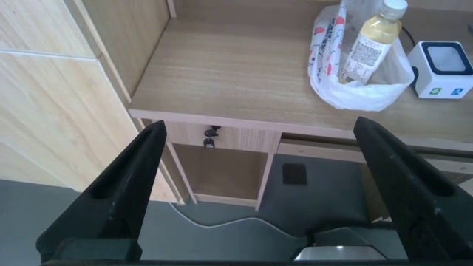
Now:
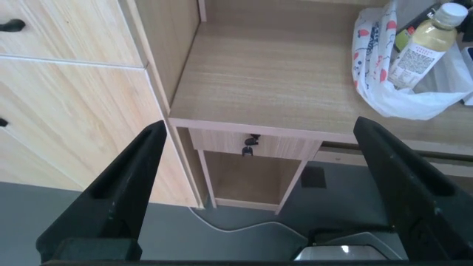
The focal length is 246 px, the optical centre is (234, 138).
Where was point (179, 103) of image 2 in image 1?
[141, 94]
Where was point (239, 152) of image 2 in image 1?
[202, 144]
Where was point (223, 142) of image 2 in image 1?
[187, 134]
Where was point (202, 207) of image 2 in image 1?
[182, 203]
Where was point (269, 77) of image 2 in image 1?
[231, 70]
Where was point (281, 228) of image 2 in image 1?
[260, 224]
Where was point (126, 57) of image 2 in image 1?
[77, 47]
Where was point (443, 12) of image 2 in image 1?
[385, 6]
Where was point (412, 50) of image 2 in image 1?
[362, 43]
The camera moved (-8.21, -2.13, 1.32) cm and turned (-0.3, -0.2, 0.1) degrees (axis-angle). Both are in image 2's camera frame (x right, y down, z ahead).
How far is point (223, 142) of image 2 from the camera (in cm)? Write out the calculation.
Match in image 1: (187, 134)
Lens distortion: small
Corrected for the turn = (187, 134) rotated by (0.3, 0.2, -0.1) degrees = (188, 133)
Disparity in x = 188 - 223 = -35 px
Pixels from centre = 188 - 234 = -46 px
Depth = (focal length × move right - pixels from centre × move ahead) / disparity = (246 × (-8.21) - (-46) × 1.32) / (-35) = (-2019.66 - (-60.72)) / (-35) = -1958.94 / (-35) = 56.0 cm
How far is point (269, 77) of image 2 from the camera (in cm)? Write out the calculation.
Match in image 1: (231, 70)
Lens distortion: small
Corrected for the turn = (231, 70) rotated by (0.3, 0.2, -0.1) degrees = (232, 69)
Disparity in x = 232 - 269 = -37 px
Pixels from centre = 232 - 234 = -2 px
Depth = (focal length × move right - pixels from centre × move ahead) / disparity = (246 × (-8.21) - (-2) × 1.32) / (-37) = (-2019.66 - (-2.64)) / (-37) = -2017.02 / (-37) = 54.5 cm
